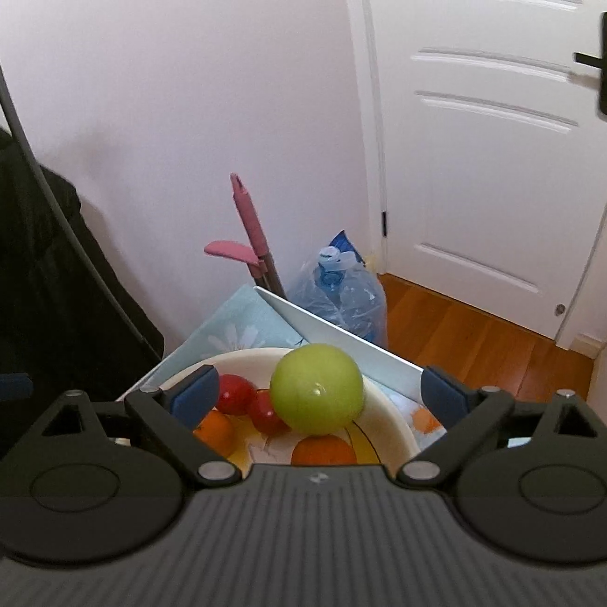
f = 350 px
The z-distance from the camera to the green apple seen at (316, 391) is 17.7 centimetres.
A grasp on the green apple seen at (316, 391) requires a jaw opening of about 5.2 centimetres.
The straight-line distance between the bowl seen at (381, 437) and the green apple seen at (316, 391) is 6.0 centimetres.
